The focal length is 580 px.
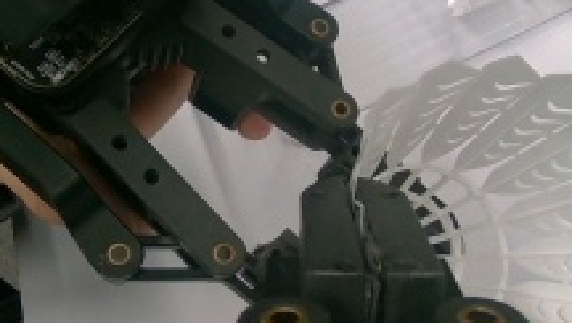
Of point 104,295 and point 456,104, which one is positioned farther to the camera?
point 104,295

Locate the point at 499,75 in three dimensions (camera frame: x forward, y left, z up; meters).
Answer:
(0.132, -0.049, 0.020)

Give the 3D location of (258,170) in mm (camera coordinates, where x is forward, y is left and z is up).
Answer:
(285, 13, -5)

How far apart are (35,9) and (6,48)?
0.015m

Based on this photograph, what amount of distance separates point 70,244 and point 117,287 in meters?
0.039

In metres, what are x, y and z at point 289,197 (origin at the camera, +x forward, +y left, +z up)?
(0.272, -0.002, -0.017)

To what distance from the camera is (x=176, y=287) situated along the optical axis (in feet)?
0.871

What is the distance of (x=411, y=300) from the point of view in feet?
0.245

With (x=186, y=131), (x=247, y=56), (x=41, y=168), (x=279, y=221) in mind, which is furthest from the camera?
(x=186, y=131)

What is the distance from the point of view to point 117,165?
0.132 meters

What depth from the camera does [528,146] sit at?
13.9 cm

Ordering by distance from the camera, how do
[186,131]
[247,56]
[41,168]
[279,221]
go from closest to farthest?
1. [41,168]
2. [247,56]
3. [279,221]
4. [186,131]

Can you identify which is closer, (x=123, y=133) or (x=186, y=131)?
(x=123, y=133)

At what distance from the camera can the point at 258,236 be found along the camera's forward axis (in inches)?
10.49

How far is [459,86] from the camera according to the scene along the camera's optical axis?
13.5cm

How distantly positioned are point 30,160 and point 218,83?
0.058m

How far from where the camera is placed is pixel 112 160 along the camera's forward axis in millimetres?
132

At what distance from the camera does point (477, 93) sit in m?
0.136

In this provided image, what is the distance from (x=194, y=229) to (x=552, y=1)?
23.4 cm

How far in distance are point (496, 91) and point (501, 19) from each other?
0.171 meters

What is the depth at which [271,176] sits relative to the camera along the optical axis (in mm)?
281

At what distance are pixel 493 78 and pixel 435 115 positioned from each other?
0.052 ft

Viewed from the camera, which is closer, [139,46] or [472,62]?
[139,46]
